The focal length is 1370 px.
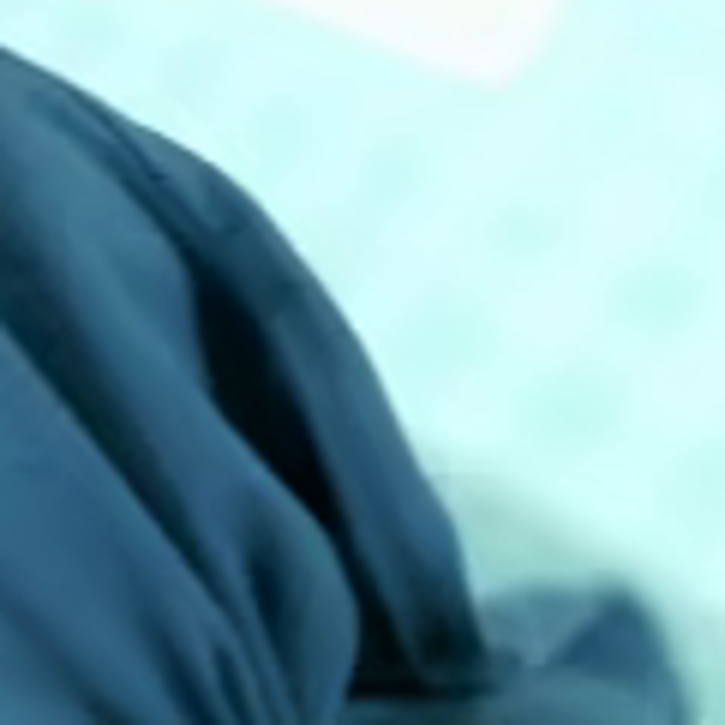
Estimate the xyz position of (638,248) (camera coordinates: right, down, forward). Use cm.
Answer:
(14.2, -5.8, 72.8)

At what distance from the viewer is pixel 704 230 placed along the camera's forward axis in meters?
0.727

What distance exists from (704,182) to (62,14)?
0.396 meters

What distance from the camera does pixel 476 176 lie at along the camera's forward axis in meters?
0.760

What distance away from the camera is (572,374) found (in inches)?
27.55

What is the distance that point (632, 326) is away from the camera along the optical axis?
70.8 centimetres

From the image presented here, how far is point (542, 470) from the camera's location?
2.222 ft

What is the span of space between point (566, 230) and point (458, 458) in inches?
5.67

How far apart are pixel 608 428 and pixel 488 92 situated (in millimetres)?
212

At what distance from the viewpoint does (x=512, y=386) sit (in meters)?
0.701

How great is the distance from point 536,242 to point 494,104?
9.1 centimetres

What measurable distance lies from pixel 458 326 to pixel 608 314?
2.98 inches

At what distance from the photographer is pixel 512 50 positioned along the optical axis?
2.592ft

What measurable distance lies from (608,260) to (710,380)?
0.084 m

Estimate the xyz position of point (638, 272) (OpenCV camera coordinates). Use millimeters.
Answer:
(141, -46, 721)

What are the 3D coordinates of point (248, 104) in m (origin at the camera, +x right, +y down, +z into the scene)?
(-0.066, -0.148, 0.801)

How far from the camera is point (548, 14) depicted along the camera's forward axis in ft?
2.613

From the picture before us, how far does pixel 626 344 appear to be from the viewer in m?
0.704
